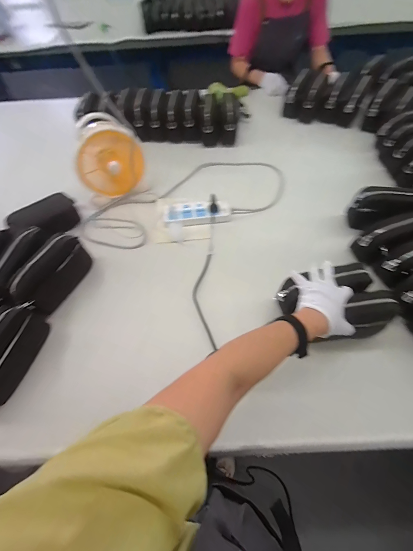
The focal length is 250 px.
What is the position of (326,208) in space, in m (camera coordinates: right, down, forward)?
(0.377, -0.209, 0.780)

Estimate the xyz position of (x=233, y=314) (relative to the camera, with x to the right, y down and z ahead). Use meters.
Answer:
(0.068, 0.099, 0.636)

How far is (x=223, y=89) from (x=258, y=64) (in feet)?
1.064

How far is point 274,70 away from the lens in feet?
4.225

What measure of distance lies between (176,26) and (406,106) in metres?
1.917

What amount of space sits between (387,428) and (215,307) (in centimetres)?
42.2

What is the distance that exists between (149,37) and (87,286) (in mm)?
2393

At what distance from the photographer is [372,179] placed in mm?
850

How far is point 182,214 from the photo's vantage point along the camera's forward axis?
777mm

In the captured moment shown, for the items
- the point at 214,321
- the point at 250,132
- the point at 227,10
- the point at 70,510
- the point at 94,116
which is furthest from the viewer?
the point at 227,10

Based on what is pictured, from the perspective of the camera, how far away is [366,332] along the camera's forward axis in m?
0.554

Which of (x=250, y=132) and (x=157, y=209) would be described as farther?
(x=250, y=132)

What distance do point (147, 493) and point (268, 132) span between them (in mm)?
1199

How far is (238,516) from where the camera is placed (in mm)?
357

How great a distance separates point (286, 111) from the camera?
105.9cm

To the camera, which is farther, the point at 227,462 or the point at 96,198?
the point at 227,462

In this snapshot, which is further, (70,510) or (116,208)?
(116,208)

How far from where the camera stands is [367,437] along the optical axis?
49.3 cm

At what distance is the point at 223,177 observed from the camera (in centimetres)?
84.3

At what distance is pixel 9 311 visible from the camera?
1.776ft

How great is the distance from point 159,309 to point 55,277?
10.80 inches

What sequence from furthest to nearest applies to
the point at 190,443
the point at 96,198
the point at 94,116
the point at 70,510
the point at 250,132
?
the point at 250,132 → the point at 96,198 → the point at 94,116 → the point at 190,443 → the point at 70,510

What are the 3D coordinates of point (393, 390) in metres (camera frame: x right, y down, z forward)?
(0.377, 0.233, 0.503)
